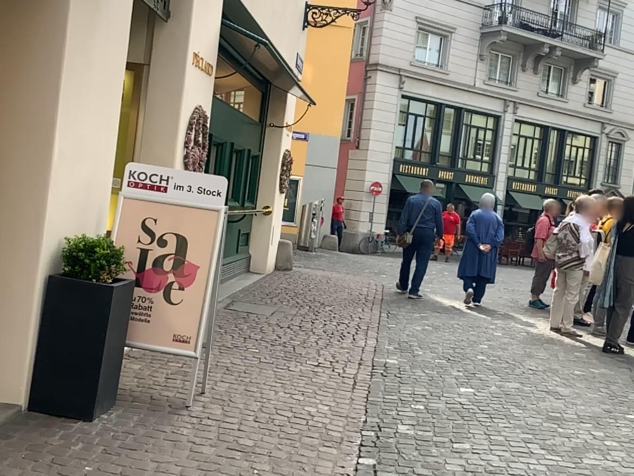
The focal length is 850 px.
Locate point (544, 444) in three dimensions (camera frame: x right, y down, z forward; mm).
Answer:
(1299, 1176, 4907)

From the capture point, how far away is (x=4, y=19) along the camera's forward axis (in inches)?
168

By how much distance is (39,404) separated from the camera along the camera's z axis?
4323mm

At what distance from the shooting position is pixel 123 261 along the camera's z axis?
463 cm

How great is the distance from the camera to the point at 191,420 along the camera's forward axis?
463cm

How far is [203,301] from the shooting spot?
4.96m

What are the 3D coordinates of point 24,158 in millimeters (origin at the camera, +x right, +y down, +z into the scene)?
(-1480, -402, 4253)

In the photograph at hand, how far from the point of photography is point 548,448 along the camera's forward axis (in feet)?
15.9

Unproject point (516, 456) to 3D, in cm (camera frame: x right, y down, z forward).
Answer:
(108, 118, 466)

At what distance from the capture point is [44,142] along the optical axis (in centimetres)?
424

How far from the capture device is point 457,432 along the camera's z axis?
16.6 ft

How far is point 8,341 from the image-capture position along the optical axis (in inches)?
170
